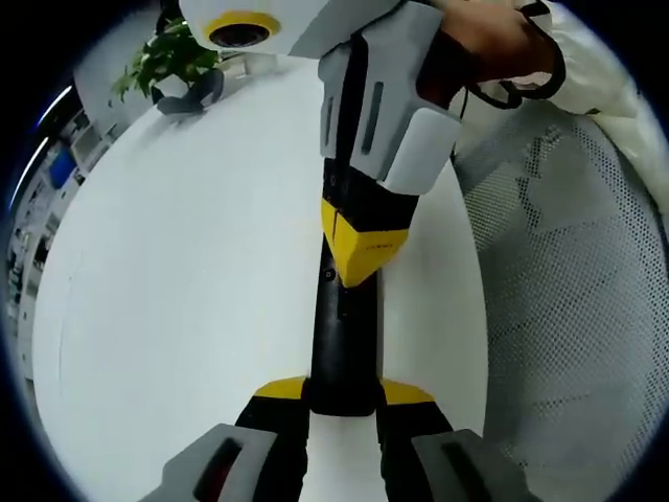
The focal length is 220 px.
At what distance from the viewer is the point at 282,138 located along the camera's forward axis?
228mm

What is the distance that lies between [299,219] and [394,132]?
13.0 centimetres

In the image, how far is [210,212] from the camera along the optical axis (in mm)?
180

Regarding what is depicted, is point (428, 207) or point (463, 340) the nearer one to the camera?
point (463, 340)

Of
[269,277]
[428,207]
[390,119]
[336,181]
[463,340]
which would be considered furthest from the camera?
[428,207]

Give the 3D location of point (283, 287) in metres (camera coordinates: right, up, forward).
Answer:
(-0.043, -0.013, 0.150)

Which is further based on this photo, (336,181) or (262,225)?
(262,225)

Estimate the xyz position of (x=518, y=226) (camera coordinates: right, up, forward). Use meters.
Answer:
(0.155, 0.037, 0.151)

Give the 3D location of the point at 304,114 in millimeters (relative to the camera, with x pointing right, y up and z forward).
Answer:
(-59, 219, 257)

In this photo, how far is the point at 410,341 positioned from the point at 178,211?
0.252m

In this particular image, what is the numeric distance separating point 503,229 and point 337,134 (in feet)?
0.561

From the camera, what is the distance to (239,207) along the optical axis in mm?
181

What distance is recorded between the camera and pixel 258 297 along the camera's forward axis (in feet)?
0.481

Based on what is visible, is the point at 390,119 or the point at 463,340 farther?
the point at 463,340

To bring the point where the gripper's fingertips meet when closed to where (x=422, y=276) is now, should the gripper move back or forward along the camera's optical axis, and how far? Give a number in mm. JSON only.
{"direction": "forward", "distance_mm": 28}

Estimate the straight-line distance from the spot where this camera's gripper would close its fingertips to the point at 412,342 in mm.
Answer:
46

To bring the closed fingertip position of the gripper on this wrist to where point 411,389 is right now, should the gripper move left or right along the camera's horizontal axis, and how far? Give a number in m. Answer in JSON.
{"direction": "right", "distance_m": 0.035}

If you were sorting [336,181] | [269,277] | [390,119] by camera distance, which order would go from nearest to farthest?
[390,119] < [336,181] < [269,277]

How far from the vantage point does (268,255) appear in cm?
16.0

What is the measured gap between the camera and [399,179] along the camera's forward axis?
6.6cm

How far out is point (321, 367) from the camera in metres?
0.121

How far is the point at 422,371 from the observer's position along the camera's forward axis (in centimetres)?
12.5

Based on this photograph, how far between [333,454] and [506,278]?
194 mm

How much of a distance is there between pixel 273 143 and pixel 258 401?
0.843ft

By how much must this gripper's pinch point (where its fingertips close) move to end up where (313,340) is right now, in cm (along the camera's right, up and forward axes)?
(-1.8, 0.6, 0.7)

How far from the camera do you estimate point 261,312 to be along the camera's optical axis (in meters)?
0.142

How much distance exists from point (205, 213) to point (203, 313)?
100 millimetres
